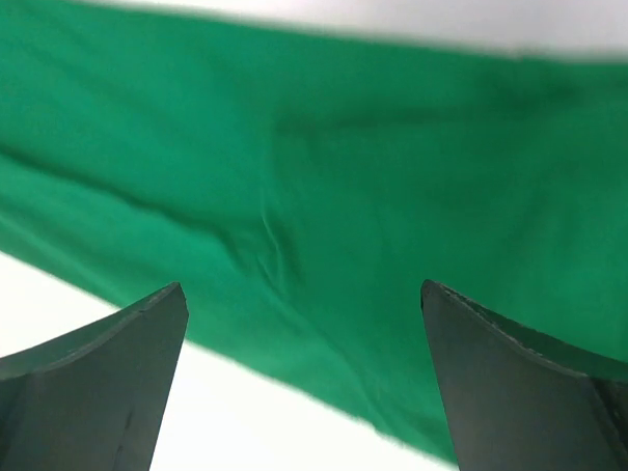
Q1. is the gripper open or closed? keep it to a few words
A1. it's open

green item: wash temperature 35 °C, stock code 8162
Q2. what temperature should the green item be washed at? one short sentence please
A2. it should be washed at 35 °C.

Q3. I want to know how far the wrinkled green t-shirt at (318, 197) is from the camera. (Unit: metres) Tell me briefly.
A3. Looks like 0.229 metres.

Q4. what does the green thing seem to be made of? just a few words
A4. soft fabric

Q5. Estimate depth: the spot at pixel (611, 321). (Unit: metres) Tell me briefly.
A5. 0.193 metres or so.

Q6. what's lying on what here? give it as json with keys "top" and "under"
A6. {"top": "green cloth", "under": "white surface"}

